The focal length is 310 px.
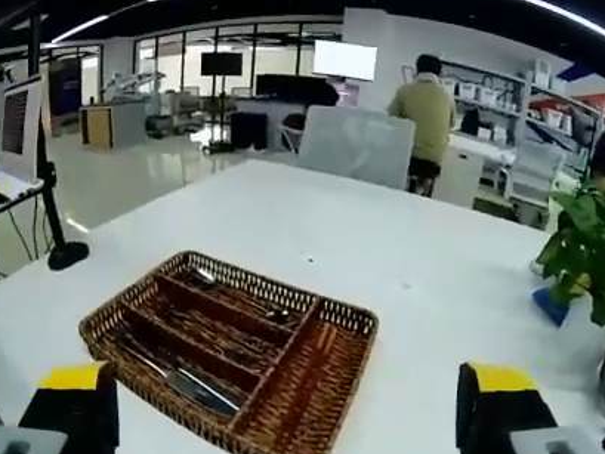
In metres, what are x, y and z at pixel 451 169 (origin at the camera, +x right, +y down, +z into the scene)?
(1.364, -0.528, 2.595)

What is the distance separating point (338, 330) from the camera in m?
0.45

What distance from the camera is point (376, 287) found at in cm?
57.9

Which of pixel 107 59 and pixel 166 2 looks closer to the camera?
pixel 166 2

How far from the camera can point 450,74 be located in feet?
13.33

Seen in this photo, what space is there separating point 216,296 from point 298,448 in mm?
283

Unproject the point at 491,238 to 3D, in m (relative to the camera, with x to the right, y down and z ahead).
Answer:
(0.580, 0.032, 0.832)

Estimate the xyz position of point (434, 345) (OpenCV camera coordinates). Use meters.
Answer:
(0.220, 0.192, 0.459)

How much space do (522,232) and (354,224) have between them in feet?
2.18

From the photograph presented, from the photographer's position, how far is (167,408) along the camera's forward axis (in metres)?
0.28

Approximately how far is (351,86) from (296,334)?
3.11m

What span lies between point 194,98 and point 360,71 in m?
3.42

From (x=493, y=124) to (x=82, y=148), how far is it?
6.72 m

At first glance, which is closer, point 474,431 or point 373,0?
point 474,431

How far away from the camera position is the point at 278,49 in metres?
5.06

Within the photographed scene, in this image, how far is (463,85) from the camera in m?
3.98

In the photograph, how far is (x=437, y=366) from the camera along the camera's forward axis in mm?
420

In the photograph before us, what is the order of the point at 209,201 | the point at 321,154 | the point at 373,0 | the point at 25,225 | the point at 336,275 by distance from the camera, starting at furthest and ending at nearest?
the point at 373,0 → the point at 25,225 → the point at 321,154 → the point at 209,201 → the point at 336,275

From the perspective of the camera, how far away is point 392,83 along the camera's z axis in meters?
4.52

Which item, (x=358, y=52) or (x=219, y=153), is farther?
(x=219, y=153)

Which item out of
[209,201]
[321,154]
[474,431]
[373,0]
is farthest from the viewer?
[373,0]

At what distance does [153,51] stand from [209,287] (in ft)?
21.96

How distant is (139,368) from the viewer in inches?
13.31
